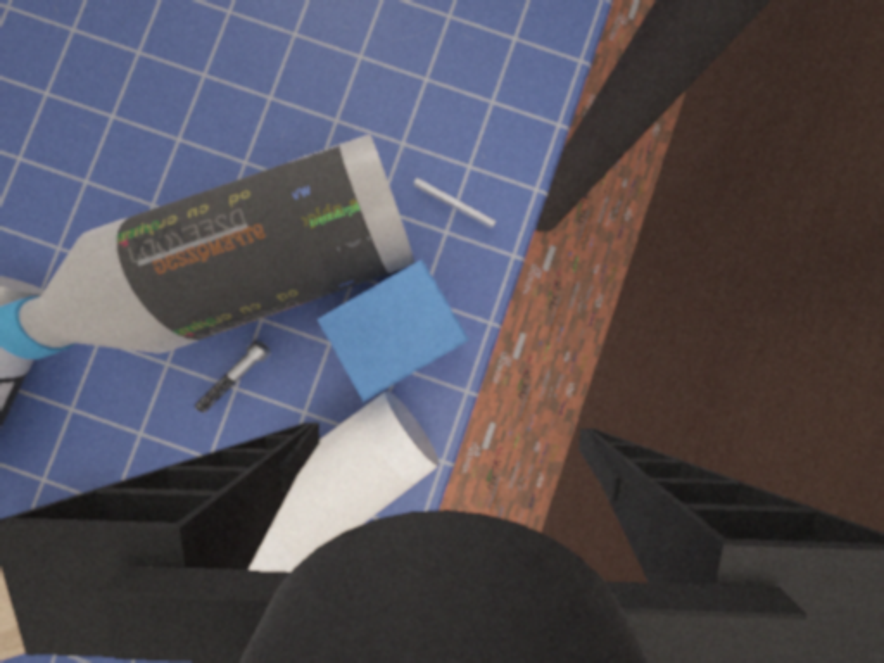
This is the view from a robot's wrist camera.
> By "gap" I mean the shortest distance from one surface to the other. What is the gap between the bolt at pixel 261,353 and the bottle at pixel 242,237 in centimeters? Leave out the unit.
1.3
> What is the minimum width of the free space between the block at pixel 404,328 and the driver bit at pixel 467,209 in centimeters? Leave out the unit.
4.8
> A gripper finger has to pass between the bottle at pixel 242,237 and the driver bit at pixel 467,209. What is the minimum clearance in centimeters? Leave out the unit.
1.6
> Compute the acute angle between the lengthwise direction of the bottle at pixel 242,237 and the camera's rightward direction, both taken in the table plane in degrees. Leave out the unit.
20
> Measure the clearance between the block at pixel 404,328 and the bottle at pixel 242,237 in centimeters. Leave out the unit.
0.6
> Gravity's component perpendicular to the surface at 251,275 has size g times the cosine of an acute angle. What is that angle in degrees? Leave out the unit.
39
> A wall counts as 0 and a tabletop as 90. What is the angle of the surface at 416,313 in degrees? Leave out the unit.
90
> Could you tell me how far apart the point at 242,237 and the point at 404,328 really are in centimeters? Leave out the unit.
8.0
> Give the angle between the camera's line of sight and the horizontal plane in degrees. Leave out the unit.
87
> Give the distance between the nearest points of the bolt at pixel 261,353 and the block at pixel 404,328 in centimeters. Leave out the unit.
4.6
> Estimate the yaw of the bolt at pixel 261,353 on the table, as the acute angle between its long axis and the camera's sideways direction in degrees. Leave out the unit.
45
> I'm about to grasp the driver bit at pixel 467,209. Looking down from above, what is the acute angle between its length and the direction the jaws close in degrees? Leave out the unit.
28
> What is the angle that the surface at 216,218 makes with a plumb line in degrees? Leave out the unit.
80
